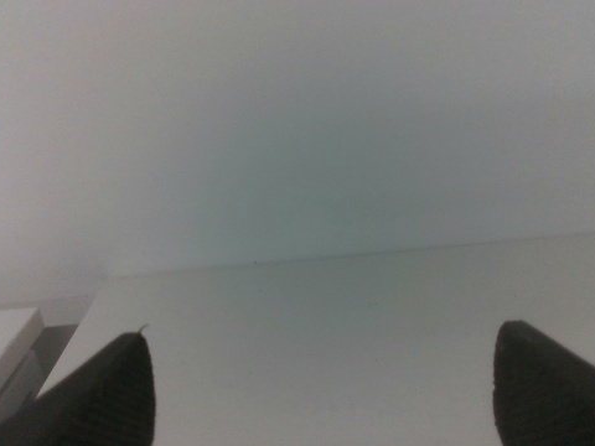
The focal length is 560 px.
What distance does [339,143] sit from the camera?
613 mm

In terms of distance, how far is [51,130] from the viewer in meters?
0.60

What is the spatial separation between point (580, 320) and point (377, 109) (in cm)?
28.6

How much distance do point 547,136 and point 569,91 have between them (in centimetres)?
5.2

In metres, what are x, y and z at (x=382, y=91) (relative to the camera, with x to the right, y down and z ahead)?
(0.090, -0.140, 0.592)

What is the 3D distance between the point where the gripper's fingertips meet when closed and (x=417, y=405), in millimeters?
321

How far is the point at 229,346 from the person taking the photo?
51.0cm

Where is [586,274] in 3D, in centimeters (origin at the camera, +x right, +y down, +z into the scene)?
(29.4, 5.2, 56.4)

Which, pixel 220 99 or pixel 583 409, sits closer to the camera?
pixel 583 409

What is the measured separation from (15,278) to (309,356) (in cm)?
38.8

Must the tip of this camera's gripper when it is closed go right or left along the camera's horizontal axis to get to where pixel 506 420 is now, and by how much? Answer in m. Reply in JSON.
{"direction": "right", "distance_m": 0.035}

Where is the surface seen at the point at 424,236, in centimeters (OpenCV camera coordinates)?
(15.0, 1.5, 65.9)

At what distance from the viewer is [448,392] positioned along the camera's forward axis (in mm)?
422

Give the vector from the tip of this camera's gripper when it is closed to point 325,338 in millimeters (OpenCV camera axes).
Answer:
(18, 76, 388)

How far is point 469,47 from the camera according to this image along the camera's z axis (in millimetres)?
578

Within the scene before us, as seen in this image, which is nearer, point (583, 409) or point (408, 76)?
point (583, 409)

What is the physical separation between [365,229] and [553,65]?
0.874ft

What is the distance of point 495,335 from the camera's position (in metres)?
0.48

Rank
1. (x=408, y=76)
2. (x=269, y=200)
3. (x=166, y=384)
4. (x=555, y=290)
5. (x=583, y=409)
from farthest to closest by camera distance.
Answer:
(x=269, y=200) > (x=408, y=76) > (x=555, y=290) > (x=166, y=384) > (x=583, y=409)

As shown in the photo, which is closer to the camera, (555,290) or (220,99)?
(555,290)

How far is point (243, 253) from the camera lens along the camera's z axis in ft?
2.17

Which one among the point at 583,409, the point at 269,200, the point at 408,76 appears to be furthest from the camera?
the point at 269,200

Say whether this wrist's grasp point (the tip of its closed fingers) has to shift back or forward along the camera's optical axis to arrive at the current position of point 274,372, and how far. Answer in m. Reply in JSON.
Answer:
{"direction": "forward", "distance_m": 0.348}

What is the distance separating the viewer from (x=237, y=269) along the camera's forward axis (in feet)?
2.16

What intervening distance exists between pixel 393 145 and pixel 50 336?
1.371 ft

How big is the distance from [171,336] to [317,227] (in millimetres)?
211

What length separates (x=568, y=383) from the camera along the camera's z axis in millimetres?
88
